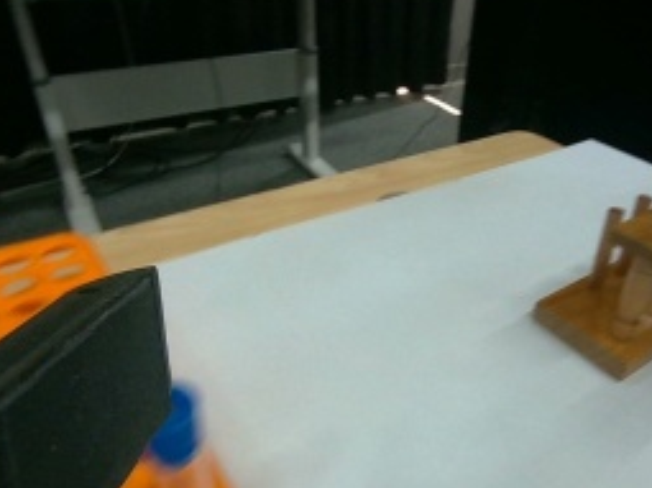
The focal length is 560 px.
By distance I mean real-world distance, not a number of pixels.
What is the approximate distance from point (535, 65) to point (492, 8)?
0.610ft

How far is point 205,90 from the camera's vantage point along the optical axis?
5.671ft

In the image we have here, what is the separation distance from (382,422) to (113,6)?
1.810 metres

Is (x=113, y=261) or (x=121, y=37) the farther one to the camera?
(x=121, y=37)

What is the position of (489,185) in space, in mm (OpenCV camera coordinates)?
(151, -54, 502)

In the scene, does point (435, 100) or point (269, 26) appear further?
point (435, 100)

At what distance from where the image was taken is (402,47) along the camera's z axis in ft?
8.086

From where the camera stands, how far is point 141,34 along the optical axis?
6.075 feet

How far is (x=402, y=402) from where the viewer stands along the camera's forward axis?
0.288 meters

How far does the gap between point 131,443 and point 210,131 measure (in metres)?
2.246

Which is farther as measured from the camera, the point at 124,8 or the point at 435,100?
the point at 435,100

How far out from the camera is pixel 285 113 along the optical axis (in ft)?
7.855

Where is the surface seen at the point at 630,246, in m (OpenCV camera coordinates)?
(0.155, 0.001, 0.267)

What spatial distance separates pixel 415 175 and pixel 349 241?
6.86 inches

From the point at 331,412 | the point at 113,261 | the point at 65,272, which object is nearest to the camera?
the point at 331,412

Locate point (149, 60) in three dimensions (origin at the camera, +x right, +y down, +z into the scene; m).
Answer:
(-0.566, -0.597, 1.903)

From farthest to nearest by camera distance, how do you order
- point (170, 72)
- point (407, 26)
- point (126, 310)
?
point (407, 26)
point (170, 72)
point (126, 310)

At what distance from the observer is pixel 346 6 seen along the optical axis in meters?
2.241

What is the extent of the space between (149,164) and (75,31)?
45.0 centimetres

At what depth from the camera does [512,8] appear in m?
1.353

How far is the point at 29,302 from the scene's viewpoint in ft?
0.953

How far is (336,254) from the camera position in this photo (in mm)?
407

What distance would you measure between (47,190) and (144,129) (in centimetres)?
44.0
